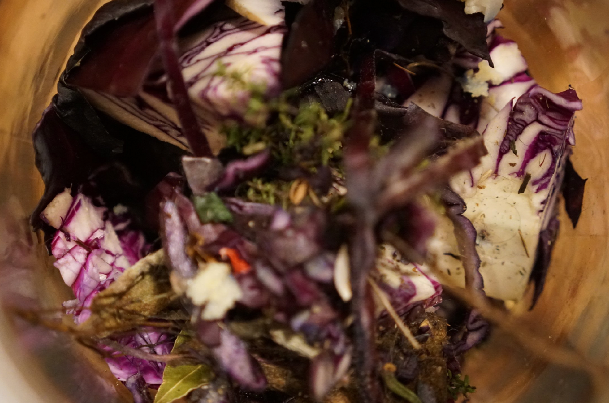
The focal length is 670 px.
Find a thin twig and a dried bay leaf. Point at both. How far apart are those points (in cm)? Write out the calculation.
Thin twig: at (141, 353), depth ≈ 19.7 cm
Dried bay leaf: at (133, 296), depth ≈ 19.9 cm
Difference across the image ≈ 1.6 cm
Depth difference = 19.9 - 19.7 = 0.2 cm
Total distance = sqrt(difference across the image^2 + depth difference^2) = sqrt(1.6^2 + 0.2^2) = 1.6 cm
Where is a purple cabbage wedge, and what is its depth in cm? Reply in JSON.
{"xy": [513, 190], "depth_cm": 23.4}
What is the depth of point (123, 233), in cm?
23.5
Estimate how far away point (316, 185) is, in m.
0.180
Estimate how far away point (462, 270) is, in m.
0.221
